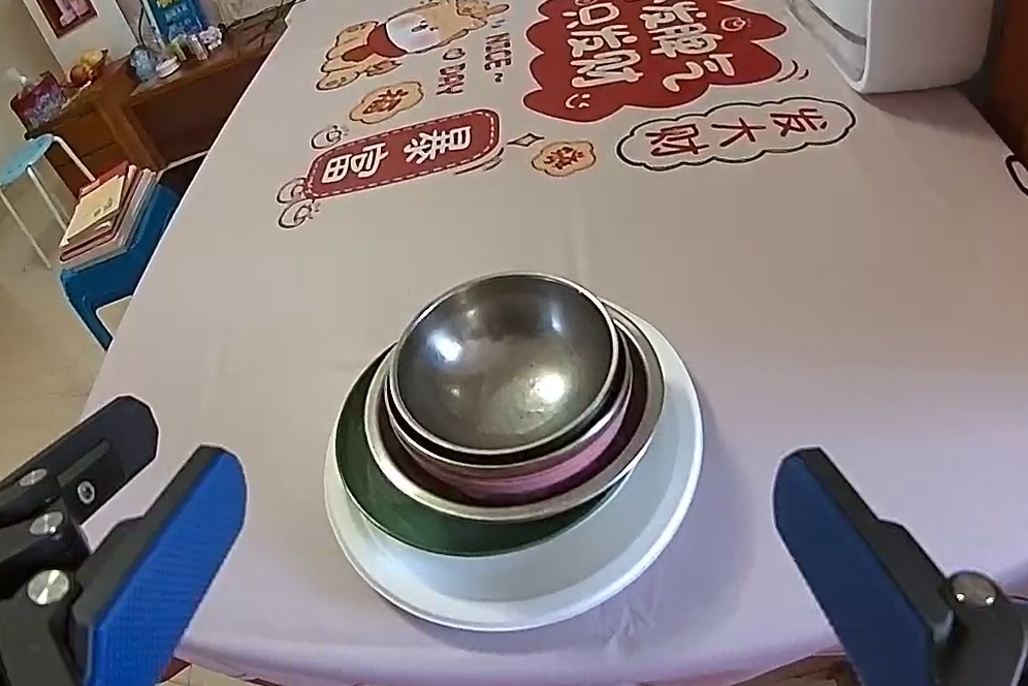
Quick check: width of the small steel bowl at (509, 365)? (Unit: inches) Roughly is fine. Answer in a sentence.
Measured across, the small steel bowl at (509, 365) comes to 4 inches.
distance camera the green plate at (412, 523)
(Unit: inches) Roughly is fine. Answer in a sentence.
From the viewpoint of this photo, the green plate at (412, 523) is 12 inches away.
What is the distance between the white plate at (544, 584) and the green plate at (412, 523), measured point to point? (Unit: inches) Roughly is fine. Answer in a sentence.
distance from the white plate at (544, 584) to the green plate at (412, 523) is roughly 3 inches
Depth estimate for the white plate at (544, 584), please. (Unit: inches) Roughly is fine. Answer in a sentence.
From the look of it, the white plate at (544, 584) is 12 inches from the camera.
